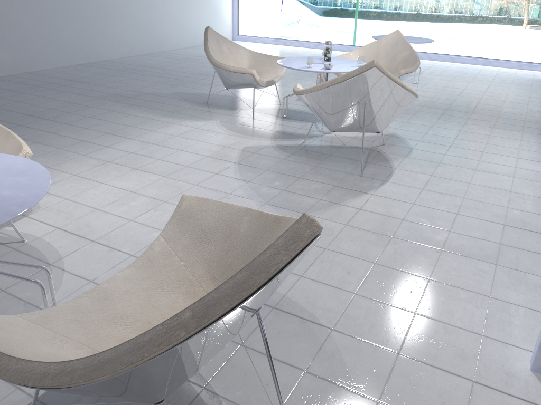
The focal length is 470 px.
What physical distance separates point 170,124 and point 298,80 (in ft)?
8.46

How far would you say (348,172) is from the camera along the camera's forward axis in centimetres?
324

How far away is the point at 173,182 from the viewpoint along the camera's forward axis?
117 inches

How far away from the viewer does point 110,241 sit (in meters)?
2.29

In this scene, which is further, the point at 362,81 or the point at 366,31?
the point at 366,31

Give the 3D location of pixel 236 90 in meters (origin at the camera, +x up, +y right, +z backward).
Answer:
(1.31, -0.39, -5.48)

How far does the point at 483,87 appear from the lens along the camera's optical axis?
616cm

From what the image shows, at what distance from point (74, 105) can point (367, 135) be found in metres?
2.86

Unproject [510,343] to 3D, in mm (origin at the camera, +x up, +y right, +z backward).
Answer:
(-519, 885, -1726)

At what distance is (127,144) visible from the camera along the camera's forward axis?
3609mm

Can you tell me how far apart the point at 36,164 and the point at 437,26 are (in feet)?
31.3

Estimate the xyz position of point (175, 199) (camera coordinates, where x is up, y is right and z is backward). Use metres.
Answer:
(0.02, -0.56, -2.75)

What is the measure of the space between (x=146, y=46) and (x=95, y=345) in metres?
7.46

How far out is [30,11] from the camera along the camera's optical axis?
5.95m

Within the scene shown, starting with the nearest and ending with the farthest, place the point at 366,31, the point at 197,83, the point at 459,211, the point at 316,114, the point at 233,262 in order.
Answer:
the point at 233,262, the point at 459,211, the point at 316,114, the point at 197,83, the point at 366,31

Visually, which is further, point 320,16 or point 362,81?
point 320,16

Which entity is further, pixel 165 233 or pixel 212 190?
pixel 212 190

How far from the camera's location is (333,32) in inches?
418

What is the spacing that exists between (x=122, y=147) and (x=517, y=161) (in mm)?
2999

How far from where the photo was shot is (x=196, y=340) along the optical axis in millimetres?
909

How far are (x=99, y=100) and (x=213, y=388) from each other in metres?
4.07

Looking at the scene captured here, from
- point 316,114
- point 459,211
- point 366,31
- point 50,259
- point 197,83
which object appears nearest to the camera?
point 50,259

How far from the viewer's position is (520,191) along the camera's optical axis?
9.93ft
